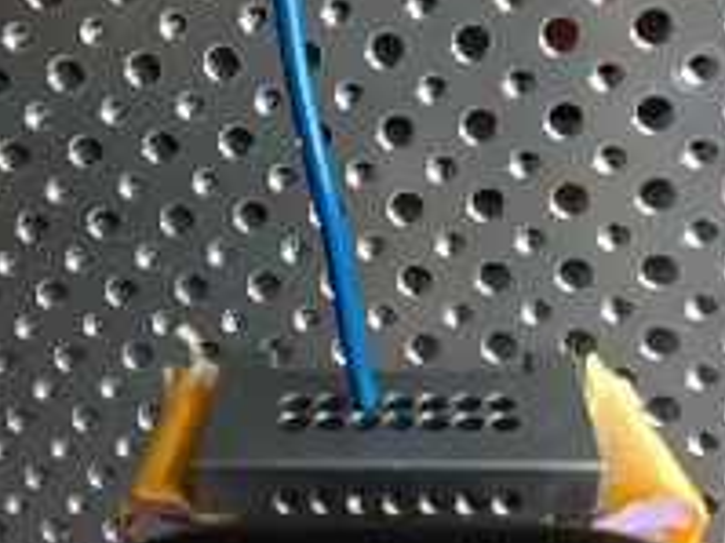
how far away is the surface at <380, 242> from the camera in this shot Answer: 281 mm
how far away is the surface at <49, 198> from the camera in this shot Answer: 287 mm
how far away is the surface at <653, 20> from the camera in this shot Answer: 244 mm
how far away is the surface at <388, 162> from the camera in this shot Answer: 266 mm
how far away is the surface at <584, 89> from the camera in this shot Answer: 250 mm
